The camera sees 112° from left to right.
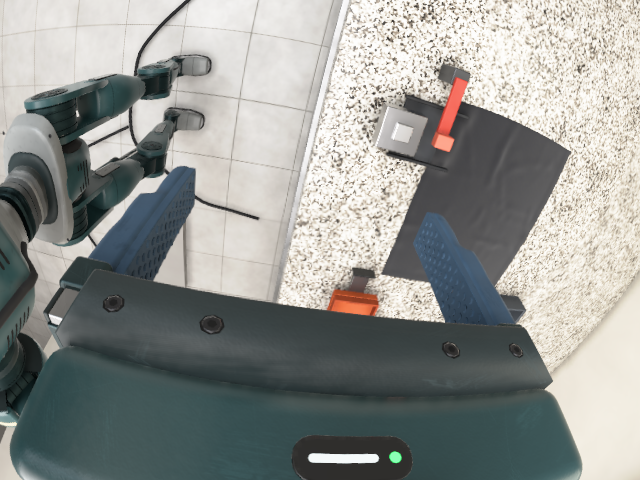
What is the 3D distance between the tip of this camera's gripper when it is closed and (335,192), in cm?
43.8

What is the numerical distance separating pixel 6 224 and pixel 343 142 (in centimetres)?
56.5

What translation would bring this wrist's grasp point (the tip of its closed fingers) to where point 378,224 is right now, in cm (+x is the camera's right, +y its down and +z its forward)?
(11.7, -1.4, 47.3)

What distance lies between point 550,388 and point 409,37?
1.429m

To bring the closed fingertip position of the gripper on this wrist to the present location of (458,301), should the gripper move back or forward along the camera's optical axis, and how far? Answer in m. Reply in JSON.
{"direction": "back", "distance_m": 0.038}

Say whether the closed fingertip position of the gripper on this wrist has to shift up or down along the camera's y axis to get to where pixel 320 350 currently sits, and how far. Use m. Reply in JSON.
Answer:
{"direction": "down", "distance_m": 0.036}

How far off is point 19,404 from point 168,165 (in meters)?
1.352

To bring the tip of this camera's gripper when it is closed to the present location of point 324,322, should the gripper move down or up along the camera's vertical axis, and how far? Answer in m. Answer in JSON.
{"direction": "down", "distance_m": 0.032}

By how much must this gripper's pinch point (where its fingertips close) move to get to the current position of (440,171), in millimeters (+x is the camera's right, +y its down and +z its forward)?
(221, -108, 404)

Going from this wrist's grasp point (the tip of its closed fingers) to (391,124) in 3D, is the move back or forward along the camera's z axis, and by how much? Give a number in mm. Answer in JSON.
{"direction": "forward", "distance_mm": 311}

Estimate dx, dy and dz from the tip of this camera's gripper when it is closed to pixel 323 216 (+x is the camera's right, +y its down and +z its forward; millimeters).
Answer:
(10, -28, 459)

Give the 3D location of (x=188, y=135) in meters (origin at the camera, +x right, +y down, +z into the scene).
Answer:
(-0.621, -0.493, 1.409)

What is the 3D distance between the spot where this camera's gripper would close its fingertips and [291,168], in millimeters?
1427

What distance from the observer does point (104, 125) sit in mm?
1332

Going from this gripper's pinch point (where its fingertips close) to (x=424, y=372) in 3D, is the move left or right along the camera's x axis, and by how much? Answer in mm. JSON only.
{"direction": "right", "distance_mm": 25}

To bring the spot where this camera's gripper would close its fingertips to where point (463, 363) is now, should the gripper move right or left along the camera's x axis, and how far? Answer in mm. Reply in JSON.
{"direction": "right", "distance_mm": 35}

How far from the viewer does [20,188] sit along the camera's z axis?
40.9 centimetres

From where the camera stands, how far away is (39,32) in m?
0.981

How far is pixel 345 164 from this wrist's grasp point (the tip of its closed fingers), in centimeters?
41.9

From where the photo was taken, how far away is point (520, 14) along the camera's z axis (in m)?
0.386
